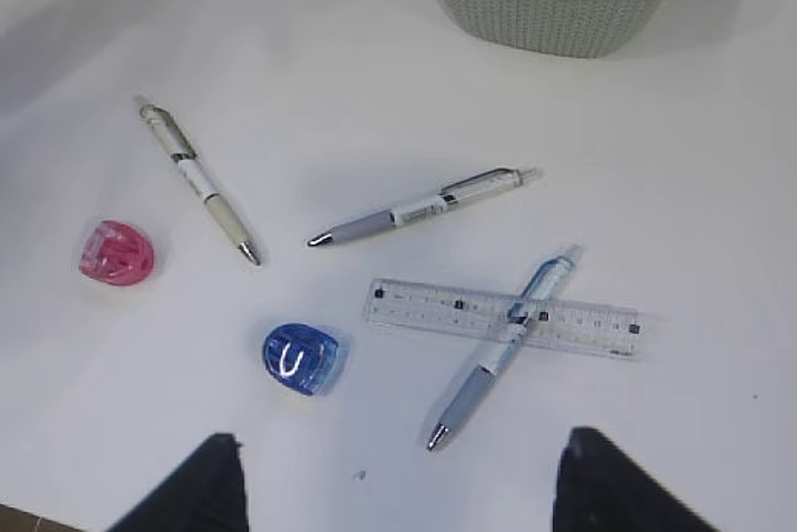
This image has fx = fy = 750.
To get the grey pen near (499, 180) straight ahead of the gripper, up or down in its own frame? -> Shift down.
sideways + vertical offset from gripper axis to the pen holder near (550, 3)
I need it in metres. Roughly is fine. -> Go 0.10 meters right and 0.05 meters up.
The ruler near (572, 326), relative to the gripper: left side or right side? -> Going by the photo, right.
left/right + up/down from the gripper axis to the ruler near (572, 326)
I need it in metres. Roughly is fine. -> It's 0.11 meters right and 0.12 meters down.
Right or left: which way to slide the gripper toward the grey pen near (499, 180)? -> Right, as far as I can tell.
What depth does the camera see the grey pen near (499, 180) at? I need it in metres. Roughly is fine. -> It's 0.46 meters away.
